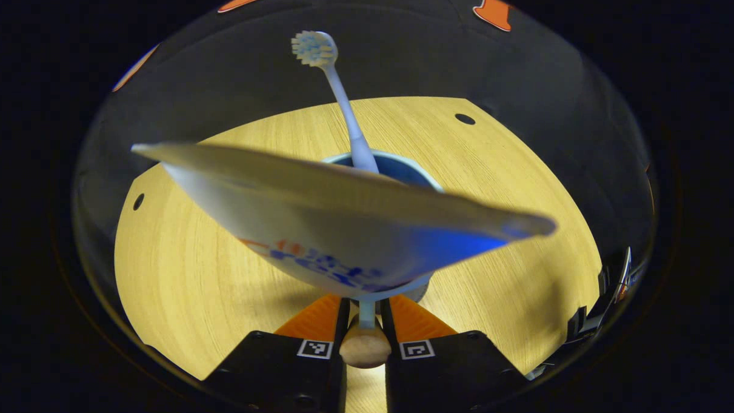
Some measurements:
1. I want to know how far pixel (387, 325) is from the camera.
8.5 cm.
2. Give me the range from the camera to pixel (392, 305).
10.7 cm.
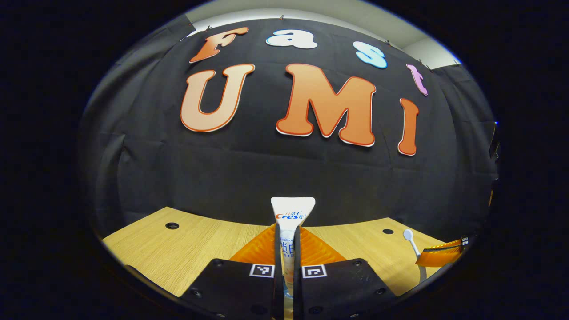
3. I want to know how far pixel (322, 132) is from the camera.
47.2 cm.
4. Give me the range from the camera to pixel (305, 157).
48.8 cm.
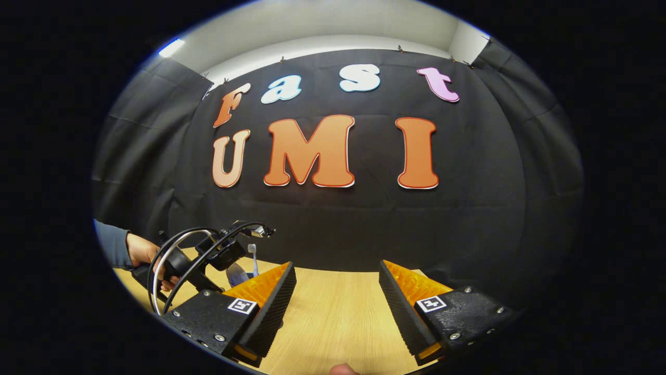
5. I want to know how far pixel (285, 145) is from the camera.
61.2 cm.
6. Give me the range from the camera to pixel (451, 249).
46.1 cm.
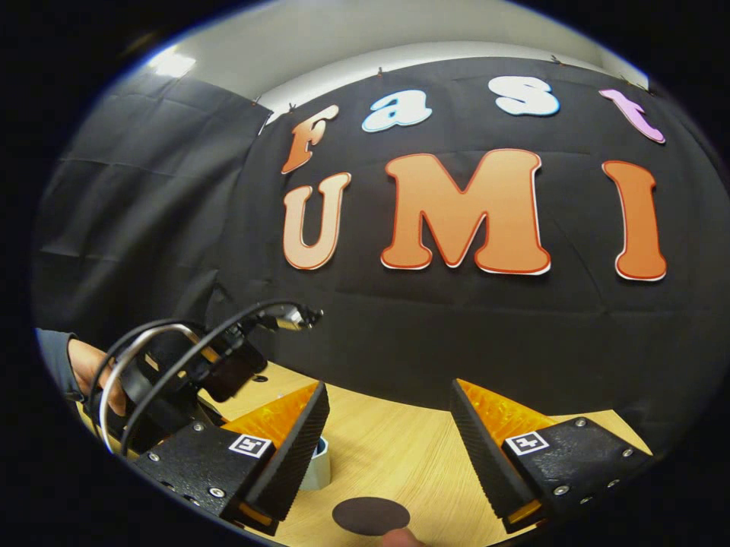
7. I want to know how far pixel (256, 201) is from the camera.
87.3 cm.
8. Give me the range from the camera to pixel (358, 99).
68.1 cm.
